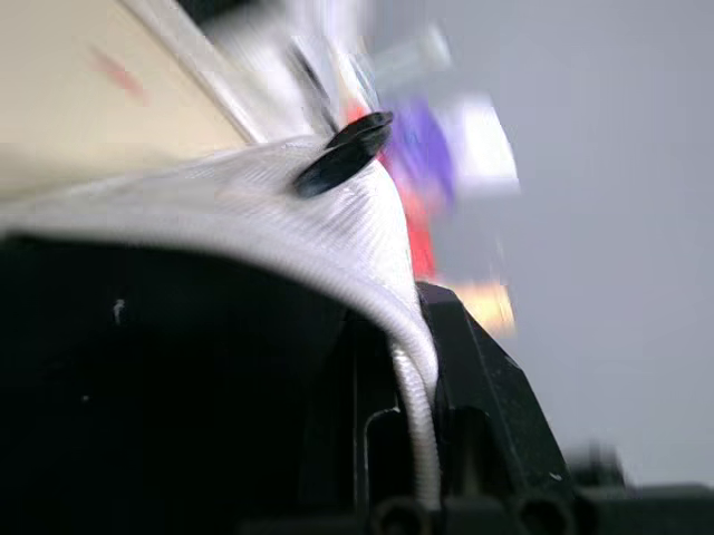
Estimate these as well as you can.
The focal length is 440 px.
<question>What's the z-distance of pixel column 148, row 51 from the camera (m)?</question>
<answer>Around 0.213 m.</answer>
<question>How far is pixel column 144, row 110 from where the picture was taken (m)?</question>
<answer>Around 0.202 m.</answer>
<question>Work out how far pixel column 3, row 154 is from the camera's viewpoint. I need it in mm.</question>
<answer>Around 137 mm.</answer>
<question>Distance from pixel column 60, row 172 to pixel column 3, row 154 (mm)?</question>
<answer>Around 18 mm.</answer>
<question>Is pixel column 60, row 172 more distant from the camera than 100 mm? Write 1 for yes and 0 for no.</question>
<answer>1</answer>
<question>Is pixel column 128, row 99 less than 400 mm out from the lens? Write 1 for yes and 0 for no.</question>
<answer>1</answer>
